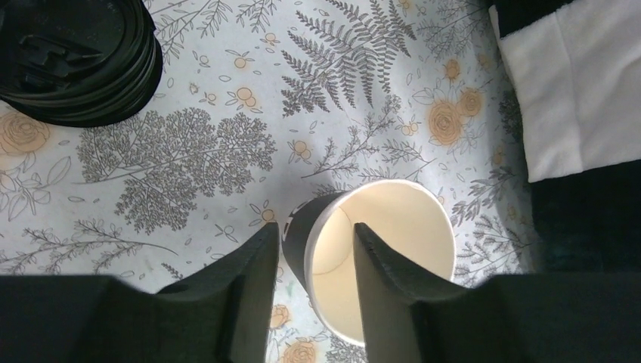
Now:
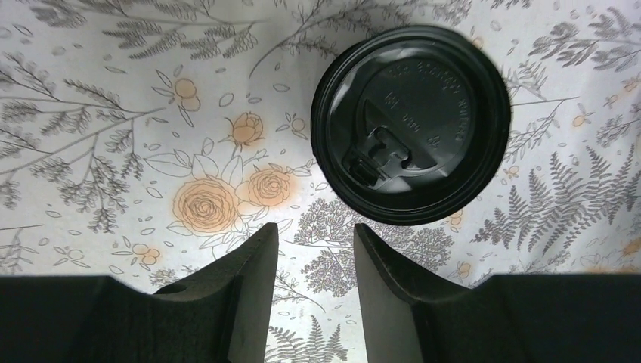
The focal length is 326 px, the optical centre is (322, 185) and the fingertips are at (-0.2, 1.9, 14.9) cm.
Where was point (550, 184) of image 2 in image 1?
[317, 38]
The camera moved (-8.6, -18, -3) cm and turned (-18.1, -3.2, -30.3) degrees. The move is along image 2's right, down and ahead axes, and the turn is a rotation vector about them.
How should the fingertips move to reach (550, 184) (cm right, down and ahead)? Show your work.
Match in image 1: (317, 38)
Lens distortion: small
Corrected for the turn = (317, 38) rotated by (18.1, 3.2, 30.3) degrees = (459, -80)
Disparity in y = -80 - 184 = -264 px
Pixels from centre = -80 - 185 = -265 px
Depth = (focal length * move down - pixels from centre * move ahead) / disparity = (326 * (-18) - (-265) * (-3)) / (-264) = (-5868 - 795) / (-264) = -6663 / (-264) = 25.2 cm
Right of the camera ≈ 17.9 cm
Down from the camera ≈ -0.1 cm
From the fingertips = (right, down, depth) - fingertips = (17.9, -0.1, 25.2) - (-0.2, 1.9, 14.9) = (18.1, -2.0, 10.3) cm
Between the fingers? no
